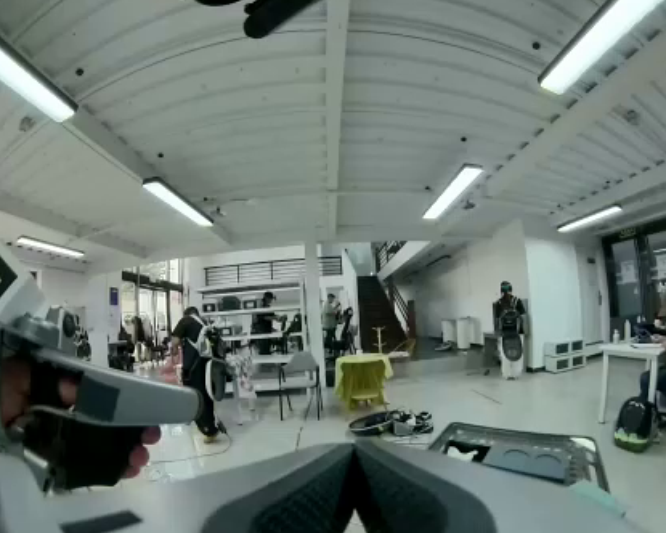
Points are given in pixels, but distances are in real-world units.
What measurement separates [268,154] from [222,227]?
2.122 metres

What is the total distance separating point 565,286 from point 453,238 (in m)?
2.449

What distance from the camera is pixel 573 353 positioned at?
9.694ft

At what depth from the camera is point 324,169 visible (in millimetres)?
2922

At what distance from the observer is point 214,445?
1.917 metres

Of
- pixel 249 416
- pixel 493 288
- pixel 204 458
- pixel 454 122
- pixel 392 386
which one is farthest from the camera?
pixel 493 288

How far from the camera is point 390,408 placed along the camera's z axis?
2.631 meters

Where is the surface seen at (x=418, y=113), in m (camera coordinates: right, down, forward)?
(0.733, -1.426, 2.065)

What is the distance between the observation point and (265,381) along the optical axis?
3.733m

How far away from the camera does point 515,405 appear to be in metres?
2.115

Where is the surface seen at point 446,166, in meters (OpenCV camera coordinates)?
(1.351, -1.276, 2.811)

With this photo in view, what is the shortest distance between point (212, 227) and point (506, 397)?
5.125m

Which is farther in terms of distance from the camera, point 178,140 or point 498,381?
point 498,381

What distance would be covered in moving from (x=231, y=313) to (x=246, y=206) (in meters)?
1.746

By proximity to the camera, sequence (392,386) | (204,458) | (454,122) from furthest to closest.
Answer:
(392,386)
(454,122)
(204,458)

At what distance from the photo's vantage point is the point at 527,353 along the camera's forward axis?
339.7 centimetres

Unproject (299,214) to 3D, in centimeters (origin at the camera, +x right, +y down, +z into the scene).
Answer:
(-55.0, -86.2, 406.9)

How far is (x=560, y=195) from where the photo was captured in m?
3.023

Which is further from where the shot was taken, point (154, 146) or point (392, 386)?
point (392, 386)

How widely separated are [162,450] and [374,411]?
2.428 m

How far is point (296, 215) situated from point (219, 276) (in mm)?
3909

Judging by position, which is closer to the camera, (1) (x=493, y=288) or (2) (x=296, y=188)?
(2) (x=296, y=188)

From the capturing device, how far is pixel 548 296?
3.474 m
